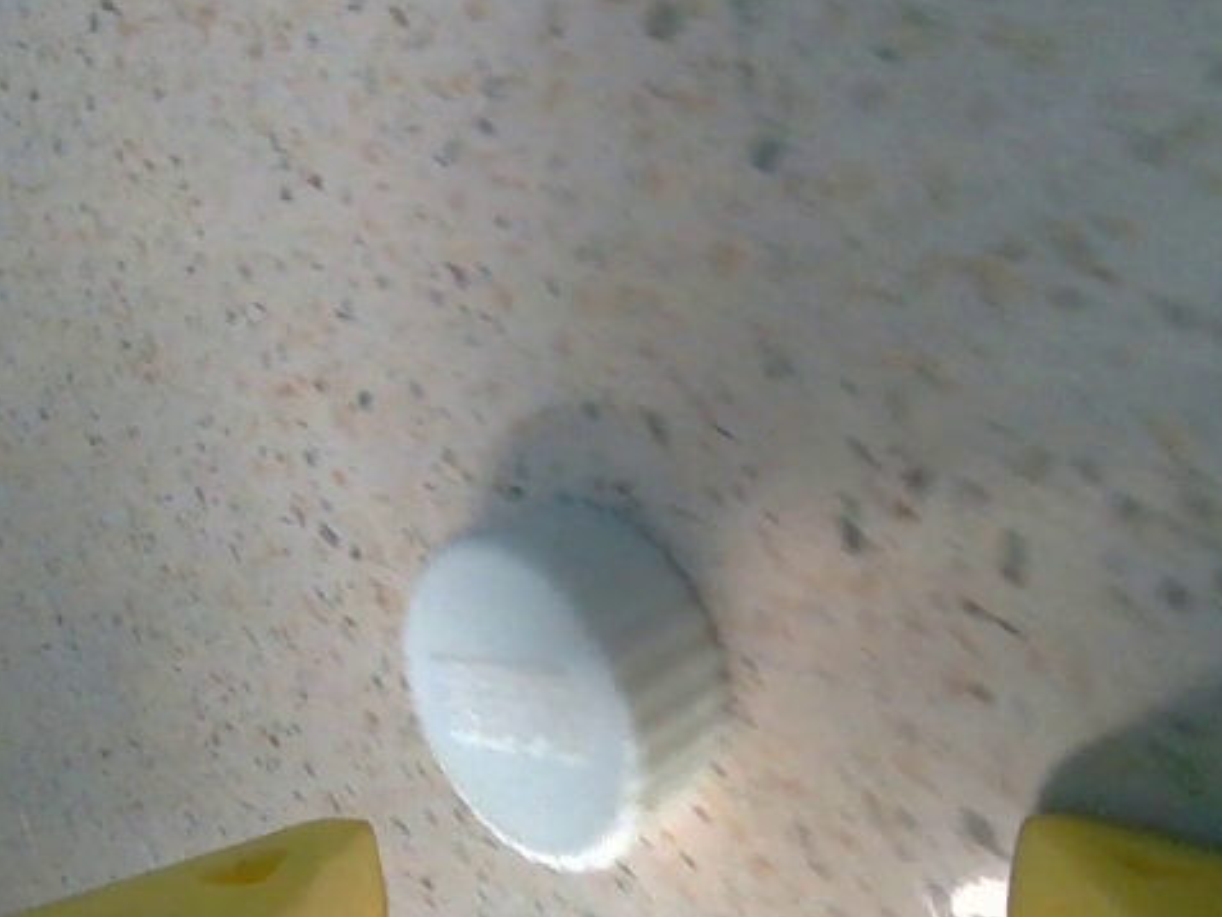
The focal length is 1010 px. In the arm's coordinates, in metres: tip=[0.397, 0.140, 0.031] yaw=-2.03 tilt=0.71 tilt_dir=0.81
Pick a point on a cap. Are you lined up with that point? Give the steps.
Cap: at (562, 680)
Spot straight below the gripper: (815, 778)
Offset right in the image ≈ -0.022 m
Offset up in the image ≈ 0.010 m
Image right, in the arm's axes = (cos(yaw), sin(yaw)) = (cos(-2.03), sin(-2.03)) = (-0.443, -0.896)
Image up, in the arm's axes = (-sin(yaw), cos(yaw)) = (0.896, -0.443)
Move = offset right × image right + offset up × image up = -0.022 × (-0.443, -0.896) + 0.010 × (0.896, -0.443) = (0.019, 0.015) m
Goal = tip + move = (0.397, 0.140) + (0.019, 0.015) = (0.416, 0.155) m
Length of the move = √(0.019² + 0.015²) = 0.024 m
Lined up (within 0.02 m)? 0.024 ≥ 0.02, so no
